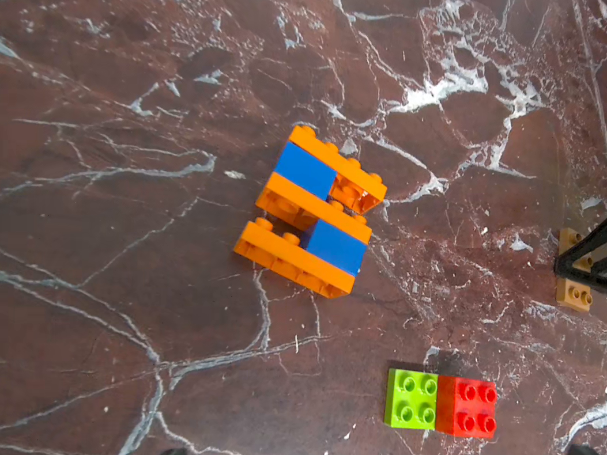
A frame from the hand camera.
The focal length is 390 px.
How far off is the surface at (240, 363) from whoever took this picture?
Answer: ~216 millimeters
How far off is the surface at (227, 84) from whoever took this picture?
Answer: ~251 millimeters
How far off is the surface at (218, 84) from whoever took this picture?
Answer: ~249 millimeters
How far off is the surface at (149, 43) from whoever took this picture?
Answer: ~242 millimeters
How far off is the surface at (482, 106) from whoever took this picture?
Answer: ~317 millimeters
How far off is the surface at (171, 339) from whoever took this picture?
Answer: ~210 millimeters
